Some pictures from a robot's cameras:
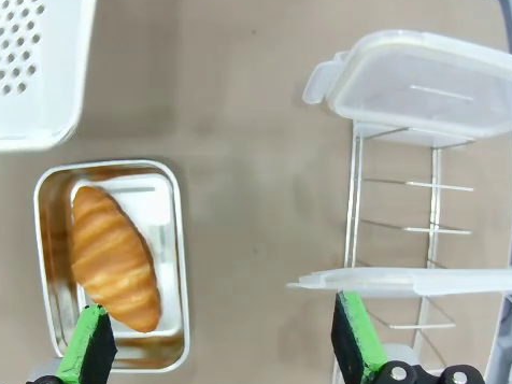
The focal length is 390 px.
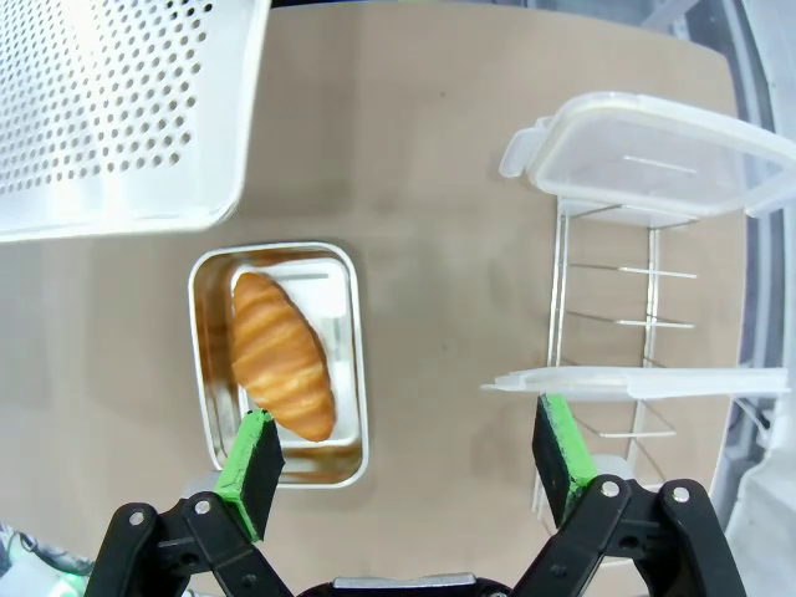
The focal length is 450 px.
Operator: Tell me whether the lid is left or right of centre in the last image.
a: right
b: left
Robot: a
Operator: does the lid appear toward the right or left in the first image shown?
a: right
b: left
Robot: a
